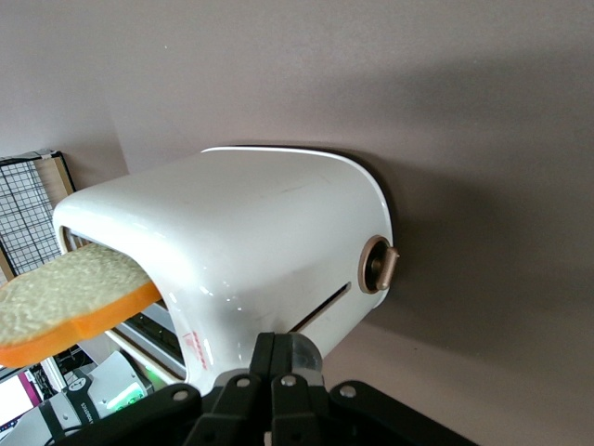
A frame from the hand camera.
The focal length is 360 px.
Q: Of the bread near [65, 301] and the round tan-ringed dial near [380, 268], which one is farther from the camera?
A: round tan-ringed dial
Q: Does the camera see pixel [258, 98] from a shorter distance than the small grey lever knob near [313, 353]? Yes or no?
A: no
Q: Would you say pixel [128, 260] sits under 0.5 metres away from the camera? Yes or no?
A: yes
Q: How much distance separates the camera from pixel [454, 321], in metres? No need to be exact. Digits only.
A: 0.27
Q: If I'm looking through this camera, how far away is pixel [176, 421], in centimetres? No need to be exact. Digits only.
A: 10
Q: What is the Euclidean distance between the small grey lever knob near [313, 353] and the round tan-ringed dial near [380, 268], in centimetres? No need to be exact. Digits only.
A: 10
